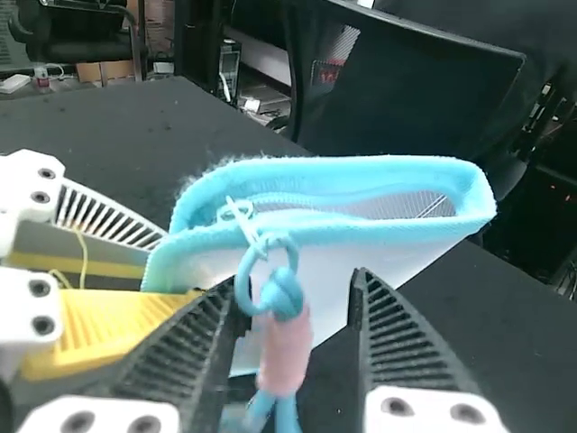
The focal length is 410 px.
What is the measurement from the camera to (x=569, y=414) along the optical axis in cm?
30.3

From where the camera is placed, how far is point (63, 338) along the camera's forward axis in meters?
0.116

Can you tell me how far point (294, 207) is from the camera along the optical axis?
15.6cm

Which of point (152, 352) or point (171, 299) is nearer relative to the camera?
point (152, 352)

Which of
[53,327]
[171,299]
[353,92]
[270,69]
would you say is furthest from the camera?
[270,69]

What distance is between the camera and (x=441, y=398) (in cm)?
7.8

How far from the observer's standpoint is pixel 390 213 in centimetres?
17.6

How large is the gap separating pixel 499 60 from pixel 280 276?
612mm

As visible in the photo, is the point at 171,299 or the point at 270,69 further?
the point at 270,69

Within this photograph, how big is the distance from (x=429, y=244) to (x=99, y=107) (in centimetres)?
51.3

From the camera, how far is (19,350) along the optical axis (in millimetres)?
104

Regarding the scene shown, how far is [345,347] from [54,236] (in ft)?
0.752

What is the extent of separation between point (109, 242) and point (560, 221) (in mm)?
1365

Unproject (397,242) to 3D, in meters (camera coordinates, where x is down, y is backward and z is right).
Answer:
(0.011, -0.155, 0.043)

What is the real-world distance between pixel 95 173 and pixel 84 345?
14.04 inches

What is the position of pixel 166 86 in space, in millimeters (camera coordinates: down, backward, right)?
(-195, -633, -181)

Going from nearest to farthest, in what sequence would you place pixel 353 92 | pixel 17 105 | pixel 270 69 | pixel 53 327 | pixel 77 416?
pixel 77 416
pixel 53 327
pixel 17 105
pixel 353 92
pixel 270 69

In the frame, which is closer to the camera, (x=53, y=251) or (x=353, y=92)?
(x=53, y=251)

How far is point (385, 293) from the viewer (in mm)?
116

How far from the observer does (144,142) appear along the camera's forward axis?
0.498m

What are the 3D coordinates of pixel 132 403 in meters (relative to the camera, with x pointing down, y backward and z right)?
(0.036, -0.078, -0.029)

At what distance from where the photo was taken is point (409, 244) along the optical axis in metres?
0.158
